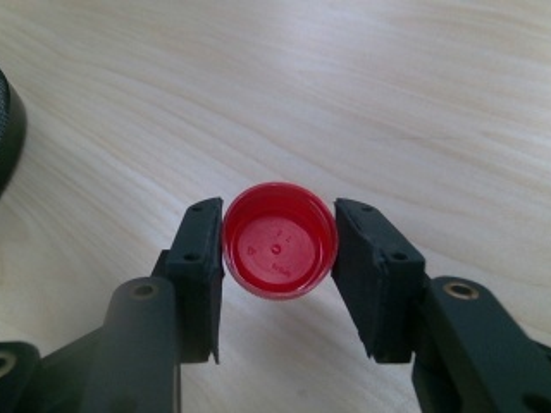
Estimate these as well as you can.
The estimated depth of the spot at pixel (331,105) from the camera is 20.3cm.
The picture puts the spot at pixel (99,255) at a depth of 16.4cm.
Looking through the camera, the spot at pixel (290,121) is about 19.9cm away.
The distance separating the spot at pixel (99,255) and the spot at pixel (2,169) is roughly 8.3cm.
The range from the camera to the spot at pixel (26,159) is 20.1cm.
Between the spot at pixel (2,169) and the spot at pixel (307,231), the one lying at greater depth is the spot at pixel (2,169).
